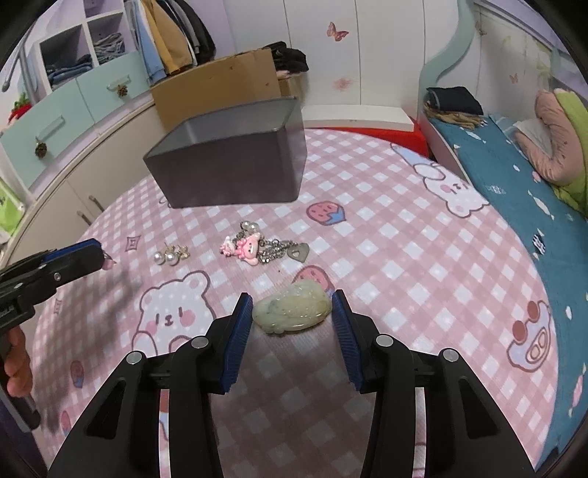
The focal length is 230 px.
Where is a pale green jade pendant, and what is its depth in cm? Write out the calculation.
Position in the image: (292, 313)
Opposite edges: (259, 327), (326, 292)
Size in the image = sqrt((326 - 259)^2 + (327 - 292)^2) = 76 px
Real size ≈ 4.2 cm
Distance from the camera = focal length * real size / size in the image = 230 * 4.2 / 76 = 12.7 cm
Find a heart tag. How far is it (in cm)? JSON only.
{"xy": [300, 253], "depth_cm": 15.9}
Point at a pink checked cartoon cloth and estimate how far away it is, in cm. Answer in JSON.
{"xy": [404, 257], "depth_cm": 14.2}
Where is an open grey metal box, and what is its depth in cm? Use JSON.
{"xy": [232, 177], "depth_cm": 18.1}
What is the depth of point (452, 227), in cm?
15.0
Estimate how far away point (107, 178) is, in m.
0.589
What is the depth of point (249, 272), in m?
0.157
